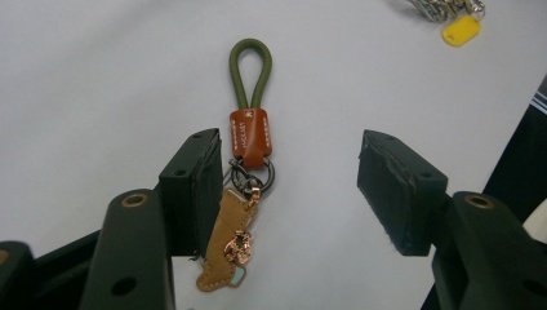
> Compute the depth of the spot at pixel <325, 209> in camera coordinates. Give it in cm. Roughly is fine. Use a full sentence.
The distance from the camera to the spot at pixel <325, 209> is 18 centimeters.
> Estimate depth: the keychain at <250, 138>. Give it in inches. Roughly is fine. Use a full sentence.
The z-distance from the camera to the keychain at <250, 138> is 7 inches.
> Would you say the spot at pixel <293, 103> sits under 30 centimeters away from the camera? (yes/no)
Yes.
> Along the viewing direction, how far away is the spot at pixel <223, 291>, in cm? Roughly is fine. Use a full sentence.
The camera is separated from the spot at pixel <223, 291> by 16 centimeters.
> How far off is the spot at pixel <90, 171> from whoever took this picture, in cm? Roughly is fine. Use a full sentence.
In camera coordinates, the spot at pixel <90, 171> has a depth of 17 centimeters.
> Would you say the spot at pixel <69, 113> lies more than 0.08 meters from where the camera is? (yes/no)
Yes.
